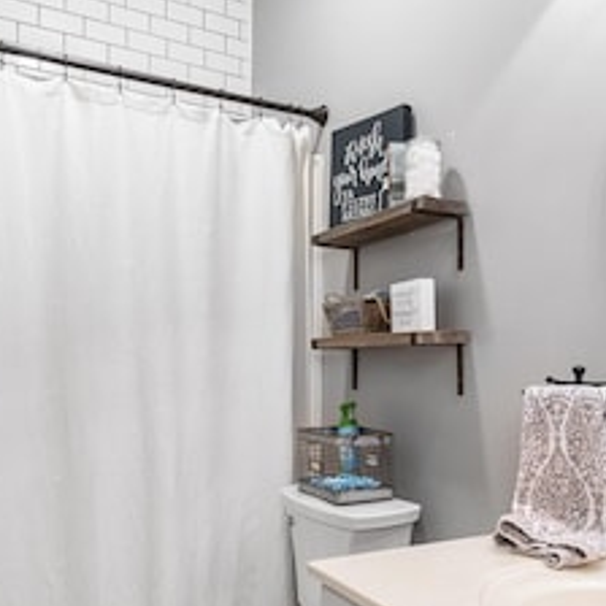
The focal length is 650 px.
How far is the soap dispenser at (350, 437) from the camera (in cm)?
176.7
